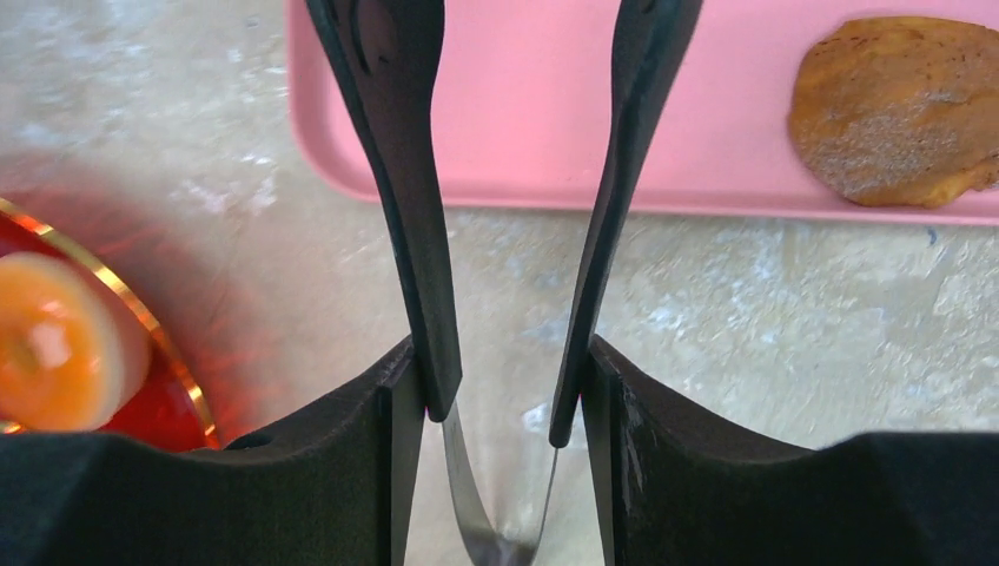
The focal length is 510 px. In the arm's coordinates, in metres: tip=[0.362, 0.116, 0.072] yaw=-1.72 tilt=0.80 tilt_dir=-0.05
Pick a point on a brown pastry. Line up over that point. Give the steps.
Brown pastry: at (893, 123)
Where the gripper would land: (519, 314)
Gap right in the picture ≈ 0.122 m
Gap up in the picture ≈ 0.067 m
Picture right, in the arm's axes = (cos(yaw), sin(yaw)) = (cos(-1.72), sin(-1.72)) = (-0.149, -0.989)
Picture up, in the arm's axes = (-sin(yaw), cos(yaw)) = (0.989, -0.149)
Move = gap right · picture right + gap up · picture up = 0.122 · (-0.149, -0.989) + 0.067 · (0.989, -0.149) = (0.048, -0.131) m
Goal = tip + move = (0.362, 0.116) + (0.048, -0.131) = (0.410, -0.015) m
Length of the move = √(0.048² + (-0.131)²) = 0.140 m
Lined up before the move (within 0.02 m)? 0.140 ≥ 0.02, so no
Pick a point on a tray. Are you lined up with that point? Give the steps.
Tray: at (522, 94)
Where the gripper would land: (519, 314)
Gap right in the picture ≈ 0.002 m
Gap up in the picture ≈ 0.083 m
Picture right, in the arm's axes = (cos(yaw), sin(yaw)) = (cos(-1.72), sin(-1.72)) = (-0.149, -0.989)
Picture up, in the arm's axes = (-sin(yaw), cos(yaw)) = (0.989, -0.149)
Move = gap right · picture right + gap up · picture up = 0.002 · (-0.149, -0.989) + 0.083 · (0.989, -0.149) = (0.082, -0.014) m
Goal = tip + move = (0.362, 0.116) + (0.082, -0.014) = (0.444, 0.102) m
Length of the move = √(0.082² + (-0.014)²) = 0.083 m
Lined up (within 0.02 m)? 0.083 ≥ 0.02, so no
